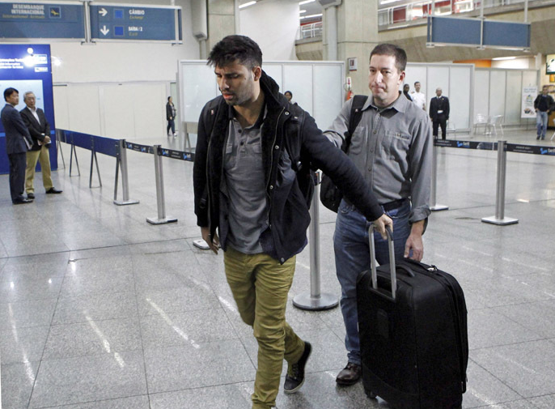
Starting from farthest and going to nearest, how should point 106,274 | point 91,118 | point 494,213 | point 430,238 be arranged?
point 91,118, point 494,213, point 430,238, point 106,274

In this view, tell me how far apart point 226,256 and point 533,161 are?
39.2 feet

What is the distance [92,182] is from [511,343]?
30.3ft

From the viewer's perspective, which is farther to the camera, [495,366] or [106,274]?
[106,274]

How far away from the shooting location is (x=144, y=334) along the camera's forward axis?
3.84 metres

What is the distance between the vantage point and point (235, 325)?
13.0ft

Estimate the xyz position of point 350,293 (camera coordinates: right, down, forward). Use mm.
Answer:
(372, 452, 3015)

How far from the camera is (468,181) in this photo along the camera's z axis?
1026 cm

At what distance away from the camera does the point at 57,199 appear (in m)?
9.32

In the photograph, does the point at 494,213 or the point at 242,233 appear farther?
the point at 494,213

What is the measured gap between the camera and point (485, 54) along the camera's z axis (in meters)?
26.2

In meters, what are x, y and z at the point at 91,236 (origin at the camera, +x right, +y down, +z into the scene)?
(-2.10, 0.36, 6.72)

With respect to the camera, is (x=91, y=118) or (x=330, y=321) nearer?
(x=330, y=321)

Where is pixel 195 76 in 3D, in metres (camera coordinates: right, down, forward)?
(-2.24, -3.49, 16.19)

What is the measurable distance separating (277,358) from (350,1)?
16.4 metres

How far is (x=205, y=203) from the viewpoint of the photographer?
8.54ft

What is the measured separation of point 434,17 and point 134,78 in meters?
15.5

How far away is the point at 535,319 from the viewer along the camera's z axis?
3934mm

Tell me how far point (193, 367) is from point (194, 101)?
13.7m

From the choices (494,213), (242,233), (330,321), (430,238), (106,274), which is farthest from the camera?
(494,213)

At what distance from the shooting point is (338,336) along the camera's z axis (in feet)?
12.2

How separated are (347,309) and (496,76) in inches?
913

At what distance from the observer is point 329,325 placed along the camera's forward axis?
390cm
